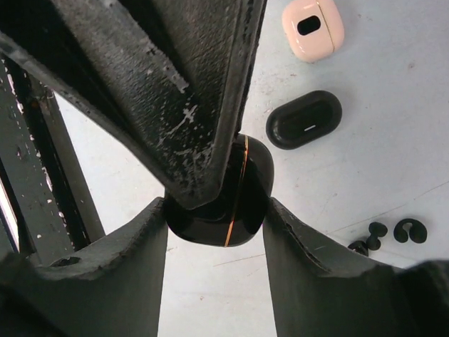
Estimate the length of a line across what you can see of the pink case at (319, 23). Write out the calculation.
Physical size ≈ 4.4 cm
Edges: (287, 37), (339, 15)
Size in pixels = √((339 − 287)² + (37 − 15)²) = 56 px
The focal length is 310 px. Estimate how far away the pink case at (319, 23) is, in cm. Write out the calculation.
Depth = focal length × physical size ÷ size in pixels = 310 × 4.4 ÷ 56 = 24.4 cm
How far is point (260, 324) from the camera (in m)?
0.305
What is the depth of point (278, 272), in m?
0.106
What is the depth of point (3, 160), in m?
0.300
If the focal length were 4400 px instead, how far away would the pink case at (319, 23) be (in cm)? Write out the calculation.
Depth = focal length × physical size ÷ size in pixels = 4400 × 4.4 ÷ 56 = 345.7 cm
